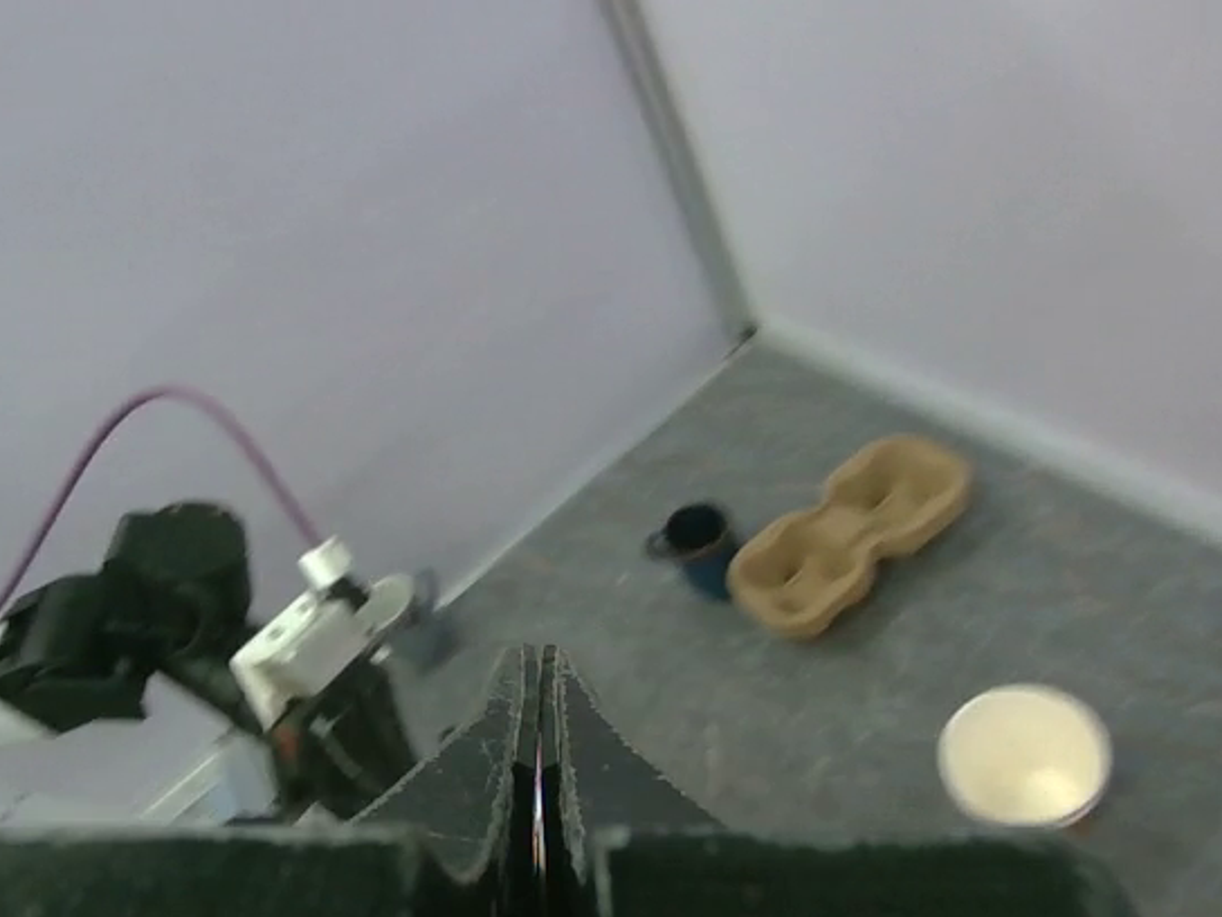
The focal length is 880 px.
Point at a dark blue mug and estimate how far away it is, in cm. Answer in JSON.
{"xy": [692, 542], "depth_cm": 82.2}
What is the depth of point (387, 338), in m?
0.900
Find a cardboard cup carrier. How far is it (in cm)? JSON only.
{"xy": [852, 538], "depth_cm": 73.5}
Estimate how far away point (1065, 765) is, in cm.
51.1
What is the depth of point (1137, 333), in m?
0.637
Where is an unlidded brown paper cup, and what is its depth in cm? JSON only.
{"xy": [1025, 758], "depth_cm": 52.3}
